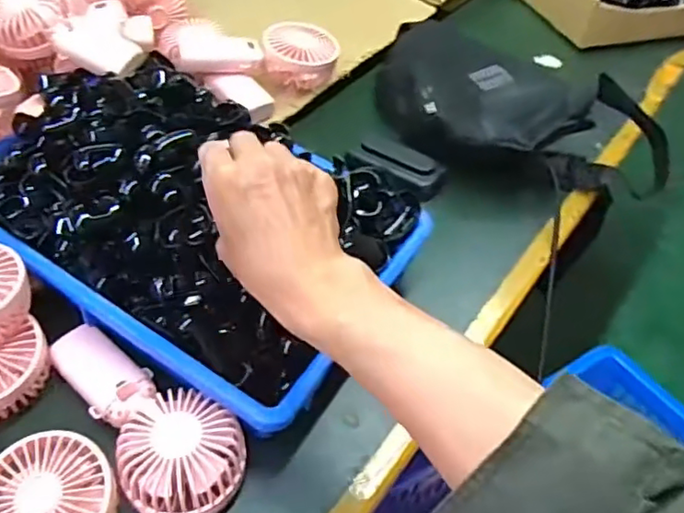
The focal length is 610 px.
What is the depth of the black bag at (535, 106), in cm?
64.9
